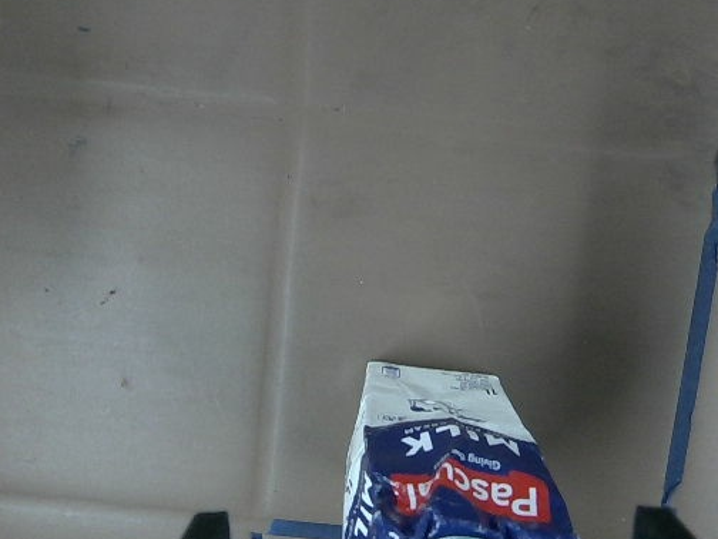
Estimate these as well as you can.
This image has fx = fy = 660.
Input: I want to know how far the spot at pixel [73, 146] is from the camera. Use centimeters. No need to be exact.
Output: 37
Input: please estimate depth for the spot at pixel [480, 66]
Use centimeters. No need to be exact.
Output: 35
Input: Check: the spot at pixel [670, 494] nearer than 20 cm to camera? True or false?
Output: false
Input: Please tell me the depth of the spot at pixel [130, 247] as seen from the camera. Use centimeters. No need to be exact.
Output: 37
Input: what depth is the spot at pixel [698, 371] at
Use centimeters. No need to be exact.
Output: 37
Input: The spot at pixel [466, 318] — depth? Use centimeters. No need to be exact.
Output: 37
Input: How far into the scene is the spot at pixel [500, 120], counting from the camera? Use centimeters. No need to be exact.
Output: 36
